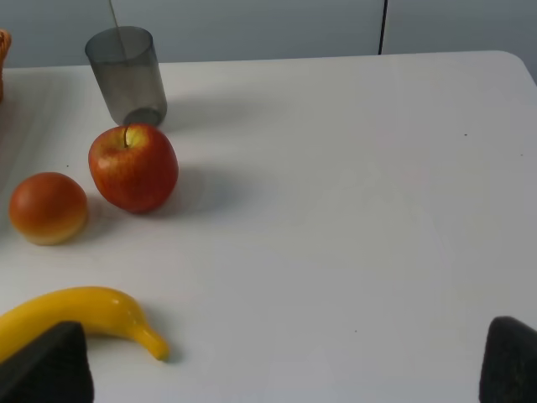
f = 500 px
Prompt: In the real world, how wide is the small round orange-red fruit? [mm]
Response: 62 mm

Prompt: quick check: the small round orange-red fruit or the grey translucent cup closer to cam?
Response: The small round orange-red fruit

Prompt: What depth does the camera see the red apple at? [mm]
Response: 439 mm

